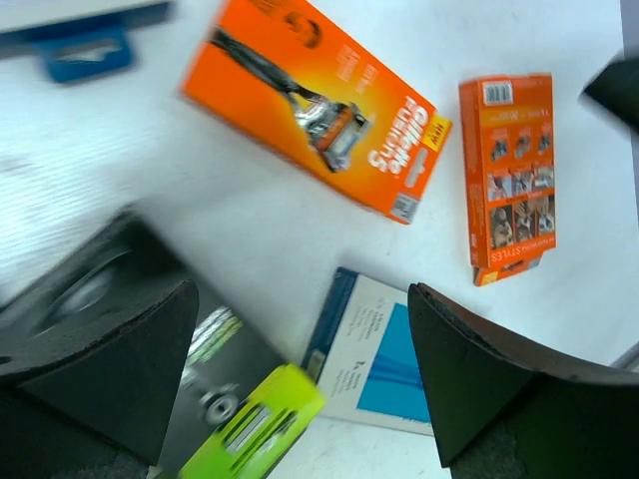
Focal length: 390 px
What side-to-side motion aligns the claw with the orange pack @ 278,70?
Left: 24 millimetres
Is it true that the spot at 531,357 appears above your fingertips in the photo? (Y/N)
N
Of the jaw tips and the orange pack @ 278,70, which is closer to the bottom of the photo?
The jaw tips
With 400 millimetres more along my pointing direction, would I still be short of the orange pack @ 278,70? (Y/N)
N
